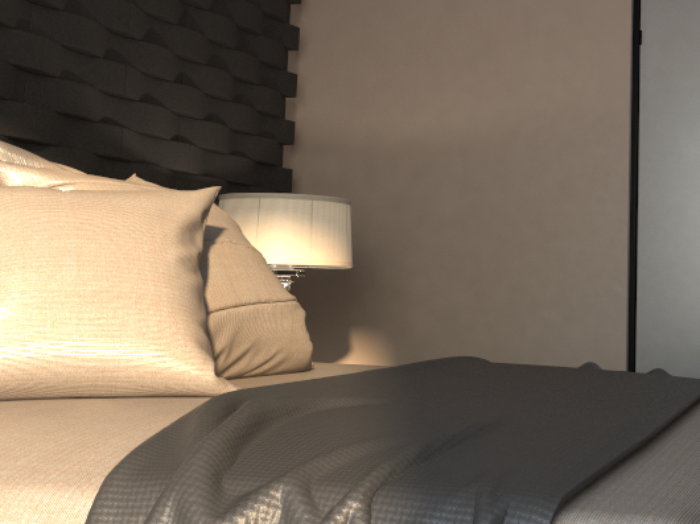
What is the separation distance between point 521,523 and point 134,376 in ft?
2.94

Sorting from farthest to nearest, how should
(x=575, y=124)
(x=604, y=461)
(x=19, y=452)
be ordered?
1. (x=575, y=124)
2. (x=19, y=452)
3. (x=604, y=461)

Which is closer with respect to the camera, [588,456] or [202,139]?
[588,456]

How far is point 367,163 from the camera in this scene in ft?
16.3

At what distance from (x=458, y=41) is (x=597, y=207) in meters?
0.93

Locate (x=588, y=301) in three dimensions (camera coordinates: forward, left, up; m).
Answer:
(4.57, -0.94, -0.16)

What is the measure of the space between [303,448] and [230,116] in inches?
123

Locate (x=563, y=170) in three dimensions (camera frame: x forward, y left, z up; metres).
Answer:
(4.63, -0.85, 0.36)

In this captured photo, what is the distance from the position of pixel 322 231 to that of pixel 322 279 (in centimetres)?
119

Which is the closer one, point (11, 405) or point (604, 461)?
point (604, 461)

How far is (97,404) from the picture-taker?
191cm

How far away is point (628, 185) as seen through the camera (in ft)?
14.8

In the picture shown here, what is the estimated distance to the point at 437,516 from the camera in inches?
50.7

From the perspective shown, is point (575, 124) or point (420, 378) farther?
point (575, 124)

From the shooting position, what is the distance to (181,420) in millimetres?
1608

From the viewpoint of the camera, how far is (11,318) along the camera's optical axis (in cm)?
192

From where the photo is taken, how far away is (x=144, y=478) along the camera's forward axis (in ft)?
4.78

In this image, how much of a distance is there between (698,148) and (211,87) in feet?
6.14

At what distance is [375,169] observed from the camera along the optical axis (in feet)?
16.3

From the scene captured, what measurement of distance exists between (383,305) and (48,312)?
3051 millimetres

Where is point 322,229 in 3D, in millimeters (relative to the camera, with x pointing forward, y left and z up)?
(3861, 84, 108)

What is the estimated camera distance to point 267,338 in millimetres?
2437

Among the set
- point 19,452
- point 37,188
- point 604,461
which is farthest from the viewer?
point 37,188
